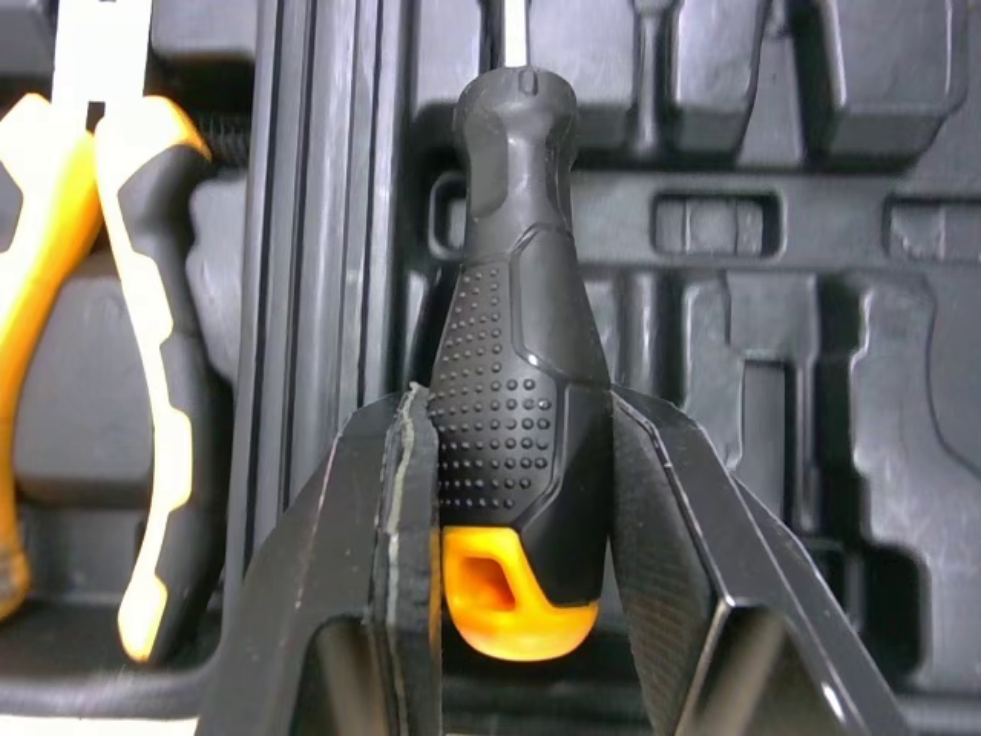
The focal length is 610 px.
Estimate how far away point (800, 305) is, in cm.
11.0
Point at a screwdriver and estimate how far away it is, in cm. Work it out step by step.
Location: (518, 391)
Edges: (443, 330), (597, 330)
Span in the image = 597 - 443 = 154 px
Physical span ≈ 2.2 cm
Depth = focal length * physical span / span in the image = 610 * 2.2 / 154 = 8.7 cm
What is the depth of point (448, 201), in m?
0.116
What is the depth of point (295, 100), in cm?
10.8
